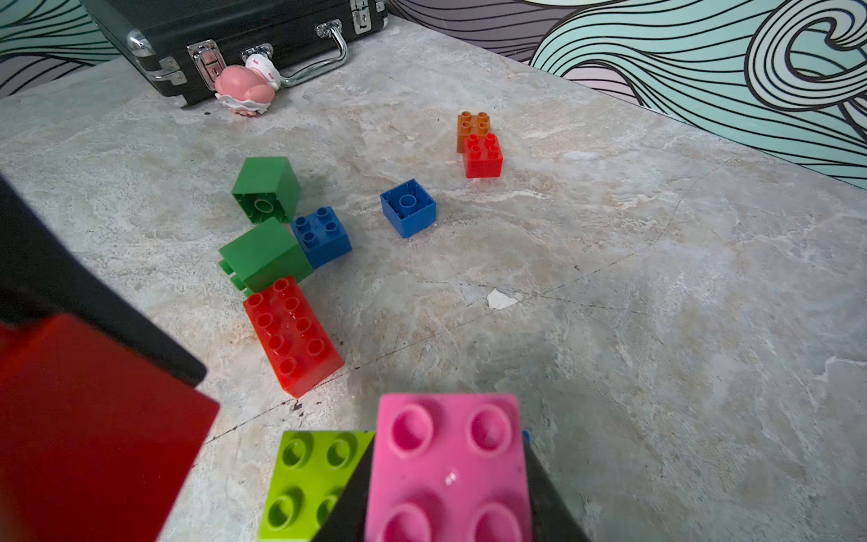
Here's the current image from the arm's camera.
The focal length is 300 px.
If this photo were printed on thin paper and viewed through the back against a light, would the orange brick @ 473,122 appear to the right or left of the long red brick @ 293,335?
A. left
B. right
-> A
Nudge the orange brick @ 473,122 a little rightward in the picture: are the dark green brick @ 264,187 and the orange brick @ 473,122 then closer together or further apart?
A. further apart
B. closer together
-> A
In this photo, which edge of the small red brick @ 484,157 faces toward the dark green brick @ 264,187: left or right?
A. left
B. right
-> A
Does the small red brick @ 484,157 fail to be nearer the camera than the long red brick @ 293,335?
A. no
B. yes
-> B
